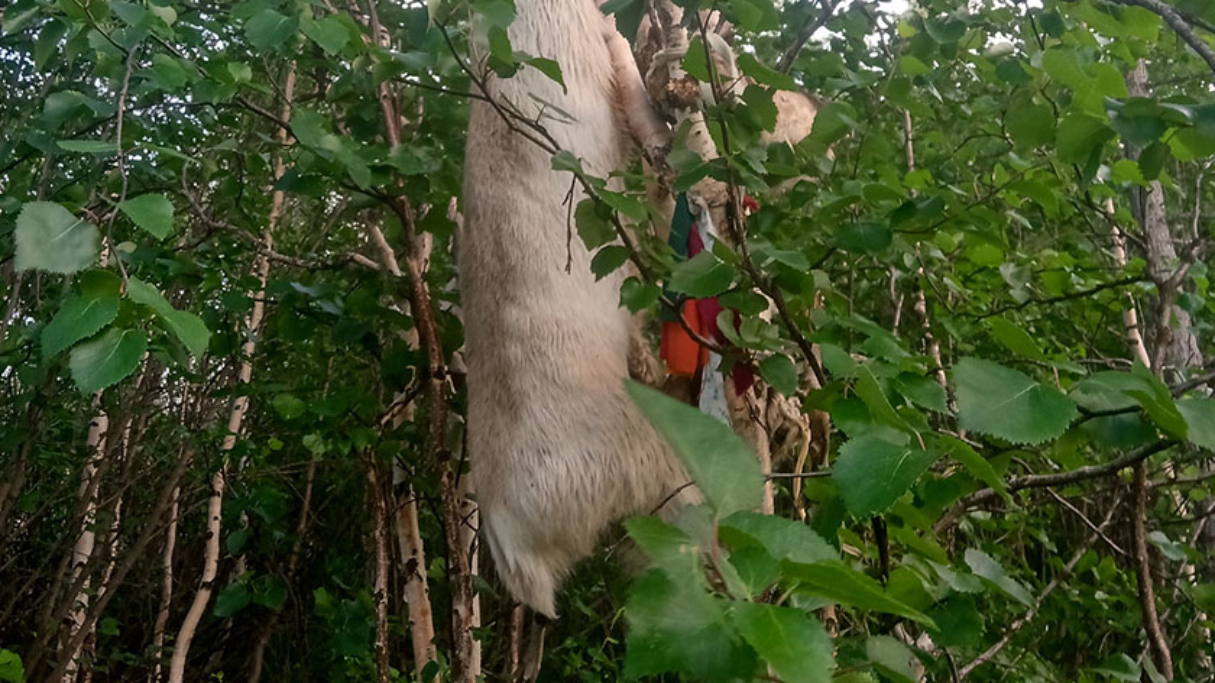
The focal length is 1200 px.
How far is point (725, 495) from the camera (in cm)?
85.7
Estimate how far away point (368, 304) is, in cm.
201.4
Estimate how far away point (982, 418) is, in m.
0.980
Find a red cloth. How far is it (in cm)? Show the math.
Position in the image: (703, 326)
Endpoints: (695, 374), (744, 197)
Span in the image = sqrt((744 - 695)**2 + (374 - 197)**2) = 184 px
Physical span ~ 23.8 cm
Depth = focal length * physical span / span in the image = 1200 * 23.8 / 184 = 155.2 cm
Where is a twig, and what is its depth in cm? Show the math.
Position in the image: (1052, 479)
Endpoints: (933, 525), (1173, 444)
Span in the image = sqrt((1173 - 933)**2 + (525 - 444)**2) = 253 px
Physical span ~ 27.2 cm
Depth = focal length * physical span / span in the image = 1200 * 27.2 / 253 = 129.0 cm
